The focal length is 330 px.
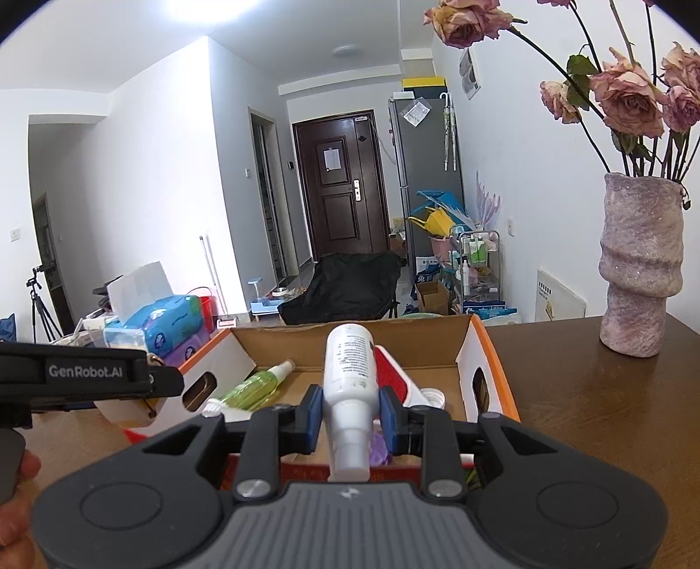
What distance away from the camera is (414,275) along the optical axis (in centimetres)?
285.9

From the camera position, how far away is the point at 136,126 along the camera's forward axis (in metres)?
2.168

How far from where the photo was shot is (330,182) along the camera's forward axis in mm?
4302

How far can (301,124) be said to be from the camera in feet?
13.129

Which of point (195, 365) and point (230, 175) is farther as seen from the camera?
point (230, 175)

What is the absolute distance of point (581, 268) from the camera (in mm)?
876

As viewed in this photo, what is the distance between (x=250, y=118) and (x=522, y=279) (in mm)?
3024

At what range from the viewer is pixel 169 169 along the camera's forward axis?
7.594ft

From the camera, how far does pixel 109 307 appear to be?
0.446m

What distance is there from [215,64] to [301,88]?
183.3cm

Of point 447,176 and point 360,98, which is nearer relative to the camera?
point 447,176

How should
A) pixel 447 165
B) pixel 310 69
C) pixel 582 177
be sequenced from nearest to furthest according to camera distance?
pixel 582 177 → pixel 447 165 → pixel 310 69

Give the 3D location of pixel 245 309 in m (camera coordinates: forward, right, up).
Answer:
(2.766, -0.934, 0.058)

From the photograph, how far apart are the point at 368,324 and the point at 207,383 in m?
0.206

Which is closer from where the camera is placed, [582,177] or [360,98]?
[582,177]

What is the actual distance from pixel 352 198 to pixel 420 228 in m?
1.940

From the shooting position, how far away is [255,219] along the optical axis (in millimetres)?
3046

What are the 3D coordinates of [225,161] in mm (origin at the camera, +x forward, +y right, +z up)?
(2406, -1078, 1322)

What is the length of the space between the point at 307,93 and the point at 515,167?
369.7 centimetres

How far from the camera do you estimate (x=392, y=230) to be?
14.431 feet

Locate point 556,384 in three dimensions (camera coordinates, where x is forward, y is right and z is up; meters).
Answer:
(0.316, 0.236, -0.079)

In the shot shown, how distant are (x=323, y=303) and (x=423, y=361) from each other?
130.1cm

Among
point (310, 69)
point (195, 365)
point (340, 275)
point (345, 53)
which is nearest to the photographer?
point (195, 365)
